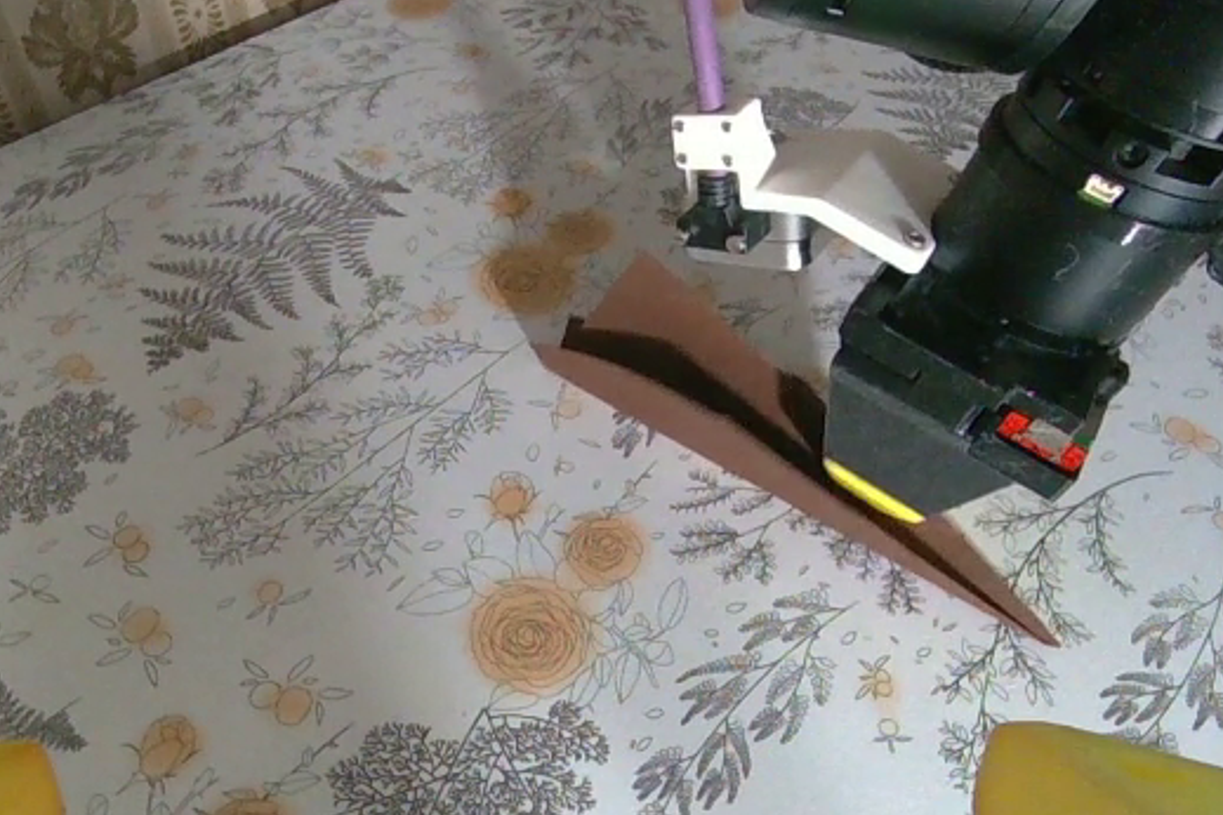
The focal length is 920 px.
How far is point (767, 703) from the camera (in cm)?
28.4
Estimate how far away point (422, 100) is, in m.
0.50
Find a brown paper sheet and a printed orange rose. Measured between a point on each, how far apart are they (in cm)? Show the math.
Brown paper sheet: at (656, 349), depth ≈ 36.8 cm
Printed orange rose: at (529, 630), depth ≈ 30.1 cm
Difference in the image plane ≈ 11.2 cm
Depth difference = 36.8 − 30.1 = 6.7 cm
Distance = √(difference in the image plane² + depth difference²) = √(11.2² + 6.7²) = 13.1 cm
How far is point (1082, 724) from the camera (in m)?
0.28
